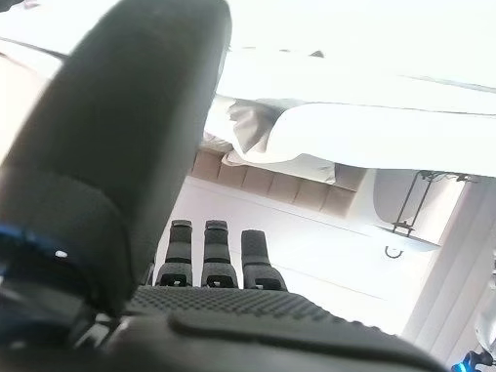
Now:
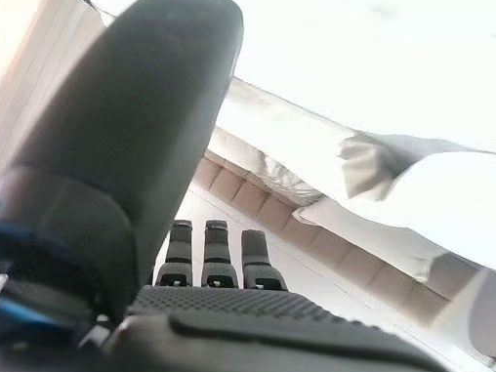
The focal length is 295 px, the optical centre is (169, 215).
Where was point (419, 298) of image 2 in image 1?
[333, 197]
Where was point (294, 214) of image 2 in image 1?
[223, 160]
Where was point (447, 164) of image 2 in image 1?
[296, 116]
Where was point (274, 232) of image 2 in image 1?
[214, 181]
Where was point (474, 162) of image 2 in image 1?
[311, 111]
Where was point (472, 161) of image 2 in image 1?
[310, 111]
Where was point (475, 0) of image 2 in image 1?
[260, 34]
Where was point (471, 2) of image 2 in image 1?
[257, 35]
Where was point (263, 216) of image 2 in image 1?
[197, 170]
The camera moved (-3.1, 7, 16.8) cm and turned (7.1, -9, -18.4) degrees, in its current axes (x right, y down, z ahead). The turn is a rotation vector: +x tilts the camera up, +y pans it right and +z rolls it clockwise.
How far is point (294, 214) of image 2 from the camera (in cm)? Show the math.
Same point in image 1: (223, 160)
Lens distortion: small
Corrected for the turn = (223, 160) rotated by (-7.1, 9, 18.4) degrees = (281, 223)
Parallax in x = 281 - 294 = -13 px
Pixels from centre = 281 - 169 = 112 px
Depth = (focal length * move right - pixels from centre * move ahead) / parallax = (295 * (-3.1) - 112 * 16.8) / (-13) = (-914.5 - 1881.6) / (-13) = -2796.1 / (-13) = 215.1 cm
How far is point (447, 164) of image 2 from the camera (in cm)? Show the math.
Same point in image 1: (296, 116)
Lens distortion: small
Corrected for the turn = (296, 116) rotated by (-7.1, 9, 18.4) degrees = (372, 203)
Parallax in x = 372 - 447 = -75 px
Pixels from centre = 372 - 169 = 203 px
Depth = (focal length * move right - pixels from centre * move ahead) / parallax = (295 * (-3.1) - 203 * 16.8) / (-75) = (-914.5 - 3410.4) / (-75) = -4324.9 / (-75) = 57.7 cm
